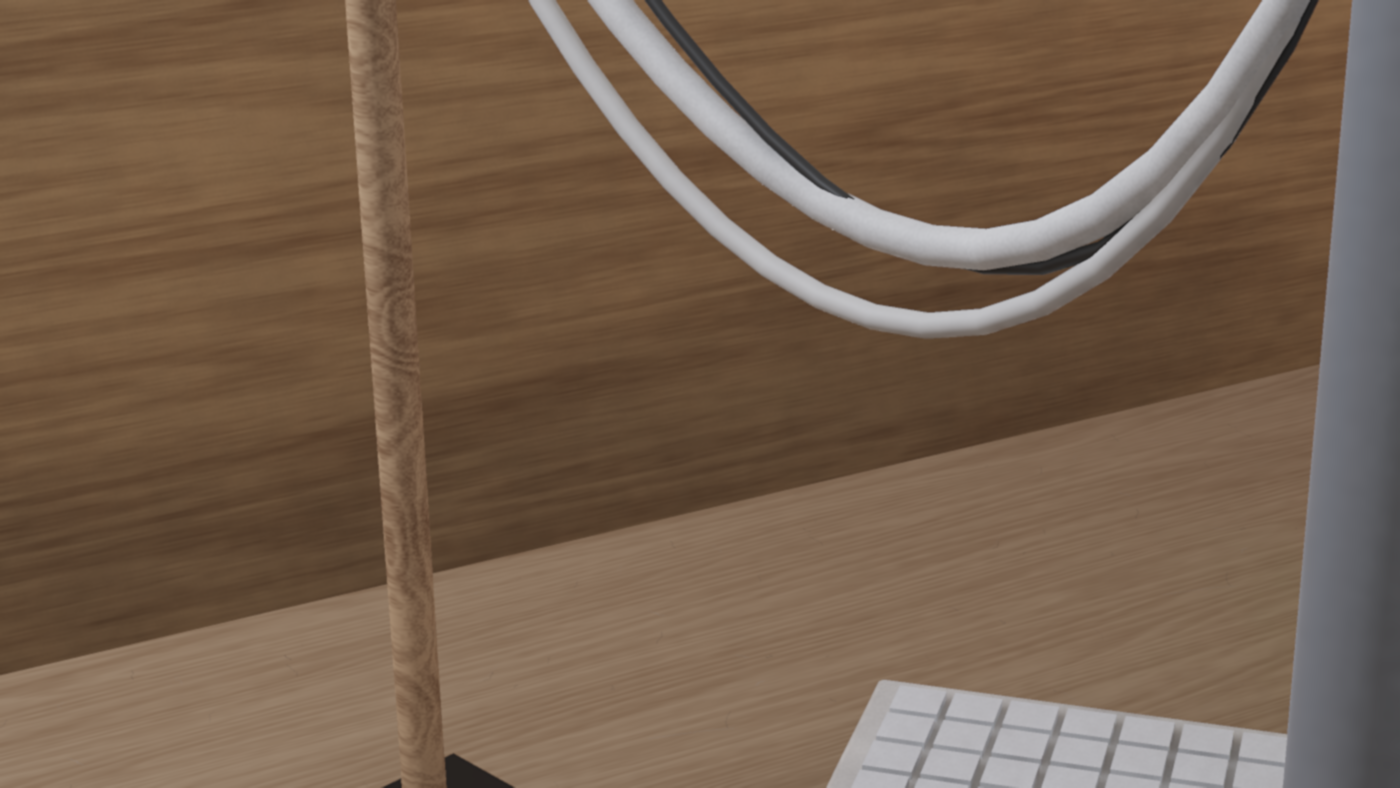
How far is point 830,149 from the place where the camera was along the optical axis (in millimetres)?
1071

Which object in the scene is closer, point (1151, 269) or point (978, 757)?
point (978, 757)

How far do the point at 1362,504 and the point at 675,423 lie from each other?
66.9 centimetres

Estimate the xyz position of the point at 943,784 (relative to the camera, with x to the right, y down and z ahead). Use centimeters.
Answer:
(7.6, 12.2, 73.5)

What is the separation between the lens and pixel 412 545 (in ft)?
2.200

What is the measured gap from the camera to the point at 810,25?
1.045 meters

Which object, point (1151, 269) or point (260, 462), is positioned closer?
point (260, 462)

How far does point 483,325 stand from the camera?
1.016 m

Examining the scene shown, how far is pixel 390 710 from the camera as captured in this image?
819 mm

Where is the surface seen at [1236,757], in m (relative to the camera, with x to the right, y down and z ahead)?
(0.172, 0.117, 0.754)

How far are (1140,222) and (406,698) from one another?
0.314 metres

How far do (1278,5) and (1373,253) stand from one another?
0.159 ft

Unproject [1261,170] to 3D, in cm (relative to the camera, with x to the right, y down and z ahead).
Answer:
(28.7, -11.4, 120.0)

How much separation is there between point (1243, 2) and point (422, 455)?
2.096ft

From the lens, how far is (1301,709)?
448 millimetres

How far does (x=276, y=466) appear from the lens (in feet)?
3.252

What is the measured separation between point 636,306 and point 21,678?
0.329 m

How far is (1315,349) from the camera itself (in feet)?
4.133

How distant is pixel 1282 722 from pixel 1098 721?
0.075m

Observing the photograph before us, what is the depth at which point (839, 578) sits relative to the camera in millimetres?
909

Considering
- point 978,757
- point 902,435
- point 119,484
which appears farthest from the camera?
point 902,435

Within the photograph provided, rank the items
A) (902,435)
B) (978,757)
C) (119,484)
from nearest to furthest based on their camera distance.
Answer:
(978,757)
(119,484)
(902,435)
